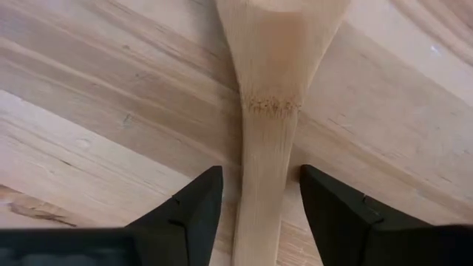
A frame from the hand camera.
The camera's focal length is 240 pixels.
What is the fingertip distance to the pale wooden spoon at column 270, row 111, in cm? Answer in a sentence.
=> The gap between the jaw tips and the pale wooden spoon at column 270, row 111 is about 3.7 centimetres.
